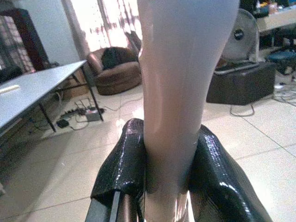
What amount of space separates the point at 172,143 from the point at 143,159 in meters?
0.011

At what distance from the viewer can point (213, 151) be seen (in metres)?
0.070

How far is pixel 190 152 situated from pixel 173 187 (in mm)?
17

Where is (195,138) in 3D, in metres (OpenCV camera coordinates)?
(0.017, 0.009, 0.067)

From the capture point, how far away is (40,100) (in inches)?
35.24

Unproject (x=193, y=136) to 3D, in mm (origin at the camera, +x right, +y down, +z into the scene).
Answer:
(15, 9, 65)

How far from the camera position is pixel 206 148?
7.1 centimetres

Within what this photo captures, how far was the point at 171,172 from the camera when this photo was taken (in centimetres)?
6.8

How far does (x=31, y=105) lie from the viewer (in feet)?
2.727

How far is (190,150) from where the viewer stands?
0.067 m

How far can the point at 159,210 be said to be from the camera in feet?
0.266

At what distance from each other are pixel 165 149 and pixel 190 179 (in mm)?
22

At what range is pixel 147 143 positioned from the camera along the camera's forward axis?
0.218 feet

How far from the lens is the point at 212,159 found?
0.218 ft

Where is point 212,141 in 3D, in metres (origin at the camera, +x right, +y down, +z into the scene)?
(0.026, 0.012, 0.077)
